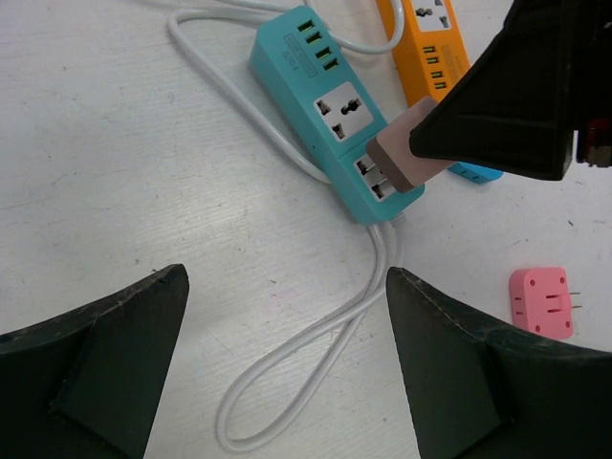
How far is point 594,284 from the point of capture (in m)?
0.374

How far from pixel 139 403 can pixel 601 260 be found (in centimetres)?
45.0

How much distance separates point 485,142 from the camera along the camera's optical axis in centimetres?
17.9

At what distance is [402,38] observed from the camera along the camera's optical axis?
0.314 meters

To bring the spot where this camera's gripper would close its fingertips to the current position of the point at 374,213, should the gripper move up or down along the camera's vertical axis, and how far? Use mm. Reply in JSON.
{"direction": "up", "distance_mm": 30}

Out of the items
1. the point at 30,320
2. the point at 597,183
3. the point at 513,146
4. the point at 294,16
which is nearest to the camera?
the point at 513,146

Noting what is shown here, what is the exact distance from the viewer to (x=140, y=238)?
0.253 metres

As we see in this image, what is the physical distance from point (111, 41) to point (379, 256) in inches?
9.95

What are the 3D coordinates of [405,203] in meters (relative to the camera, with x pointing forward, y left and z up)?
(0.262, -0.075, 0.021)

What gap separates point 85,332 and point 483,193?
1.135 ft

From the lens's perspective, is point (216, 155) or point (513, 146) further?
point (216, 155)

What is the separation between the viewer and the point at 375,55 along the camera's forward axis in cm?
32.6

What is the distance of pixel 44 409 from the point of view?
0.224 feet

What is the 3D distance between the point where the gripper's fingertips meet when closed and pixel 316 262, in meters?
0.141

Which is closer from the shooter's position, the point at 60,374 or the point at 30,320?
the point at 60,374

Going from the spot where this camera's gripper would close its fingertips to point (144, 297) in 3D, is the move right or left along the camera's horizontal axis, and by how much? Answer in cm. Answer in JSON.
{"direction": "left", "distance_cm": 4.0}

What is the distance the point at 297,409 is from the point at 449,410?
0.206 m

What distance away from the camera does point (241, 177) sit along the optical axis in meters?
0.278

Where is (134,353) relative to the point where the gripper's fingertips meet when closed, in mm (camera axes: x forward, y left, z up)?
(-46, 40, -17)

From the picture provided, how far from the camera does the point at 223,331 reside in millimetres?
262

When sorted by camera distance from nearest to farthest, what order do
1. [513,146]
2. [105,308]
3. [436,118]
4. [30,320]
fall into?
[105,308] → [513,146] → [436,118] → [30,320]

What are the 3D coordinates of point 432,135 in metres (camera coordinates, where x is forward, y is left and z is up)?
(0.200, -0.071, 0.052)

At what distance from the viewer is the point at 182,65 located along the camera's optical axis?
274mm

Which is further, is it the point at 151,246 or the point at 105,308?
the point at 151,246

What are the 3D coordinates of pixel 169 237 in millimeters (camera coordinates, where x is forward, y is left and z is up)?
(258, 89, -3)

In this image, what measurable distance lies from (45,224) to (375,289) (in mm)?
236

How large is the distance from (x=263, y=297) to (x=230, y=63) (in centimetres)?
17.9
